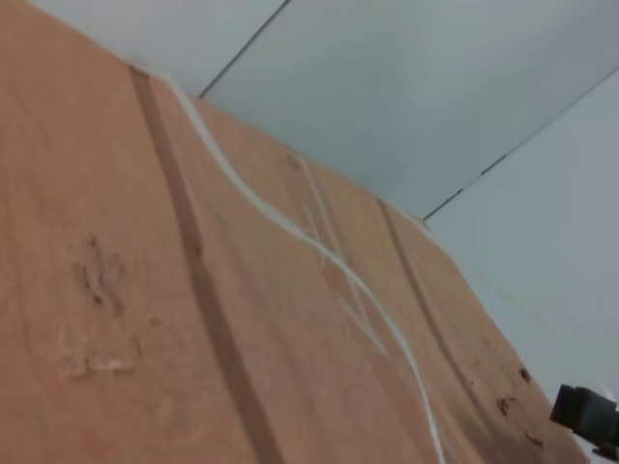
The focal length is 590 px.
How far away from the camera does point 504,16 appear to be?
609mm

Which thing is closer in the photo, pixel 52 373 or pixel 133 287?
pixel 52 373

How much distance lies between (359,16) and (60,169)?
17.97 inches

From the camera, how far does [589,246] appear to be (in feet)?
2.202

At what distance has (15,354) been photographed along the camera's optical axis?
129mm

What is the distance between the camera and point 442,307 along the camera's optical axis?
1.233 feet

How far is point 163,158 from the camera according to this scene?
23.3 centimetres

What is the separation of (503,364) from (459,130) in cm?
38.4

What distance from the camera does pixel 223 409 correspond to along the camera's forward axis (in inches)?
6.55

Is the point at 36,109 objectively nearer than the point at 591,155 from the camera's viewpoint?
Yes

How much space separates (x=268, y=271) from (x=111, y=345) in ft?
0.312

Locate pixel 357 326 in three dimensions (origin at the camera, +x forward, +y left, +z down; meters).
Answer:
(0.266, -0.025, 0.042)

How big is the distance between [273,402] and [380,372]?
80 mm

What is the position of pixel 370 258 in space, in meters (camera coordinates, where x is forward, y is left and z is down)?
(0.338, -0.039, 0.014)

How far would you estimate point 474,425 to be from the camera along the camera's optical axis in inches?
11.30

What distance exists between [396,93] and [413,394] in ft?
1.476

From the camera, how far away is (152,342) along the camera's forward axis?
16.3 cm

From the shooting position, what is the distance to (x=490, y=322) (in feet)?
1.420

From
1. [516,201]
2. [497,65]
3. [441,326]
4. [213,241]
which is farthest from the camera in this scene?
[516,201]

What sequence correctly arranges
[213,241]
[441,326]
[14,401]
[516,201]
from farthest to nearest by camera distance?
[516,201] > [441,326] > [213,241] > [14,401]

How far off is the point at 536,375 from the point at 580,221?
18.4cm

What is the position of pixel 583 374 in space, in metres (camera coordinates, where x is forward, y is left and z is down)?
(0.655, -0.309, 0.155)

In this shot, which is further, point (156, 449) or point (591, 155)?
point (591, 155)
